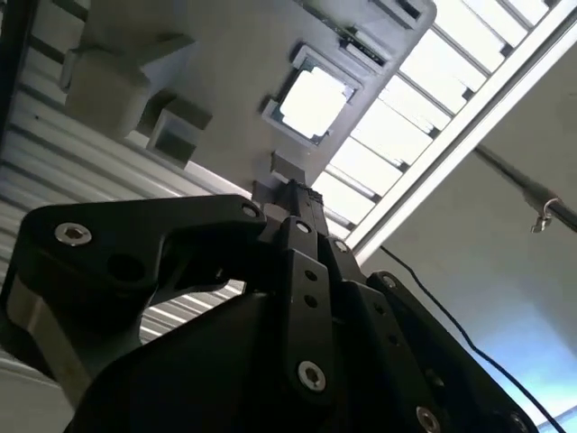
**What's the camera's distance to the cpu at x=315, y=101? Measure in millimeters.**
Around 280 mm.

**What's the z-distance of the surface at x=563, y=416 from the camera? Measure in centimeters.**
Around 214.5 cm.

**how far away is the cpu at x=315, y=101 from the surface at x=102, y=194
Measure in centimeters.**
Around 22.4 cm.

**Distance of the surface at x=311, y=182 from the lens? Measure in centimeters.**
Around 33.2 cm.

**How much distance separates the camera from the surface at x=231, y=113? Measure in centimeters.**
Around 29.8 cm.

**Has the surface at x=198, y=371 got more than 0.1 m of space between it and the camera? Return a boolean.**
False

